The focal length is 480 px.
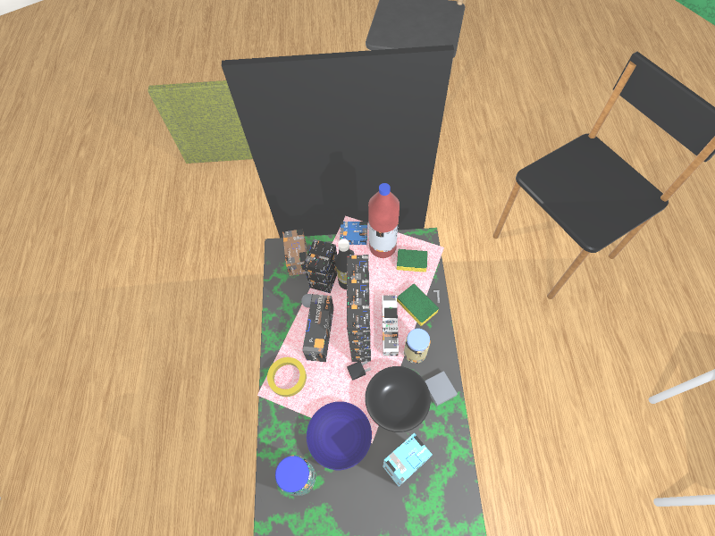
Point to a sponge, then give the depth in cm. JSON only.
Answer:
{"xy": [417, 304], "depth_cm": 141.2}

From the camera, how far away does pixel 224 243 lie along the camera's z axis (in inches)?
91.93

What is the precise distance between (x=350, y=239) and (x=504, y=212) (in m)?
0.903

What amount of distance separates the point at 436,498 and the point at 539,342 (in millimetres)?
1067

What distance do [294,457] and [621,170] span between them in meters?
1.654

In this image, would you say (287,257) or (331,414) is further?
(287,257)

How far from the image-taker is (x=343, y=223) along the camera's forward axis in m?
1.554

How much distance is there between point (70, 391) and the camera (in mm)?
2017

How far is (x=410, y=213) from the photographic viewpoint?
1847mm

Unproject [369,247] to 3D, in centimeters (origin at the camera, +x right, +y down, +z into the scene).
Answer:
(3.9, -6.8, 153.0)

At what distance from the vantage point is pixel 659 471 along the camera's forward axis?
5.911ft

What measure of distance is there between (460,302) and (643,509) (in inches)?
40.16

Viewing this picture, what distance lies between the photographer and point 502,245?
2280 mm

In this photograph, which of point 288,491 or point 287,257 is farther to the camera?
point 287,257

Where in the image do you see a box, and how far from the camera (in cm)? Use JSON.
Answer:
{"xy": [321, 265], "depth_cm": 134.3}

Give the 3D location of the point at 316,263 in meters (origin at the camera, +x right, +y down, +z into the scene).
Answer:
(-0.115, -0.014, 1.347)

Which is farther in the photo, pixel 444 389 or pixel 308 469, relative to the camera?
pixel 444 389

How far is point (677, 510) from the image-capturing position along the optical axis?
1739 millimetres

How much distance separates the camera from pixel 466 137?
2602 millimetres
